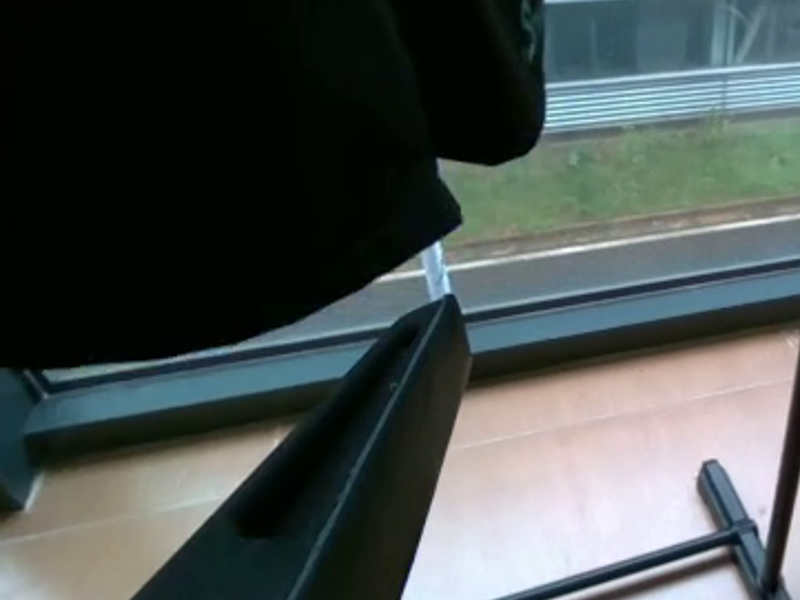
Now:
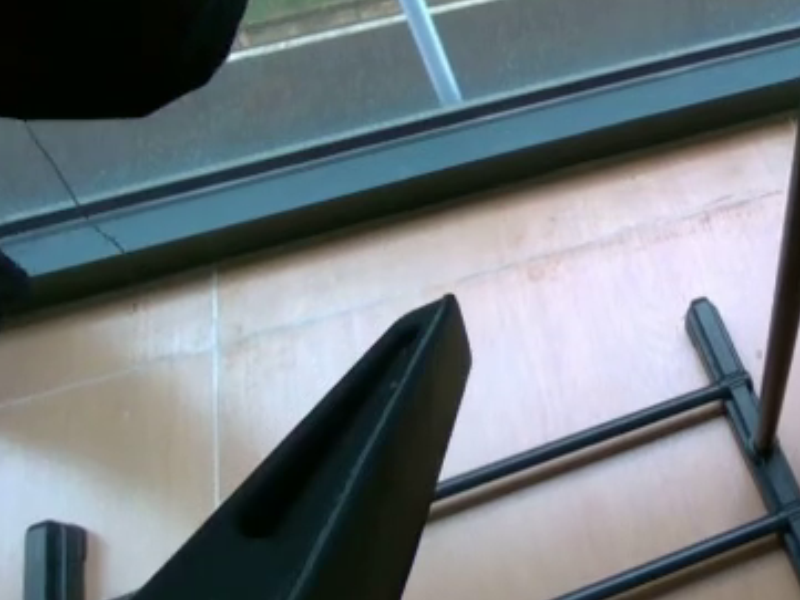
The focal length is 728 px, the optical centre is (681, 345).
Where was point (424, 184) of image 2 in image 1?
[473, 362]
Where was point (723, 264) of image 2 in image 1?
[728, 438]
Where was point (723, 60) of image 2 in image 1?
[726, 282]
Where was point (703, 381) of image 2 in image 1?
[713, 529]
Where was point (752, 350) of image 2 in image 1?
[756, 507]
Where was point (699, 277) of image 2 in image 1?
[708, 446]
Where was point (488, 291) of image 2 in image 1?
[523, 451]
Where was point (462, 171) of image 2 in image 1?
[507, 353]
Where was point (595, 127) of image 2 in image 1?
[621, 324]
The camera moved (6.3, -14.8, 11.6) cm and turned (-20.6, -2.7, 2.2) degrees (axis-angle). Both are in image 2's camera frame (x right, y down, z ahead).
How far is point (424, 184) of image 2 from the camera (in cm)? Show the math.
Match in image 1: (473, 362)
Lens distortion: small
Corrected for the turn = (473, 362) rotated by (20.6, 2.7, -2.2) degrees = (495, 100)
Shift in y = 100 - 184 = -84 px
Pixels from centre = 100 - 345 = -245 px
Depth = (focal length × move down - pixels from centre × move ahead) / shift = (728 × (-14.8) - (-245) × 11.6) / (-84) = (-10774.4 - (-2842)) / (-84) = -7932.4 / (-84) = 94.4 cm
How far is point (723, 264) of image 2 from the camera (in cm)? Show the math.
Match in image 1: (728, 438)
Lens distortion: small
Corrected for the turn = (728, 438) rotated by (20.6, 2.7, -2.2) degrees = (763, 170)
Shift in y = 170 - 264 = -94 px
Pixels from centre = 170 - 345 = -175 px
Depth = (focal length × move down - pixels from centre × move ahead) / shift = (728 × (-14.8) - (-175) × 11.6) / (-94) = (-10774.4 - (-2030)) / (-94) = -8744.4 / (-94) = 93.0 cm
